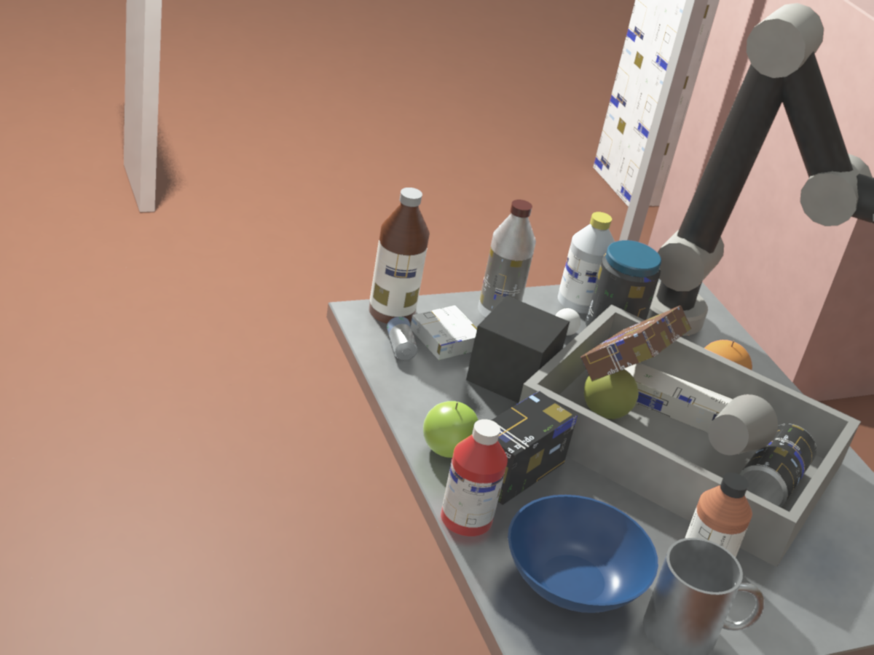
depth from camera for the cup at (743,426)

Approximately 1.58 m

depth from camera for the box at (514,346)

Approximately 1.71 m

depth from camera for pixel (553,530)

Approximately 1.53 m

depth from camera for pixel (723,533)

Approximately 1.48 m

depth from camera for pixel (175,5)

Approximately 4.46 m

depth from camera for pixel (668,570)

Approximately 1.38 m

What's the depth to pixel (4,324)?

Approximately 2.84 m

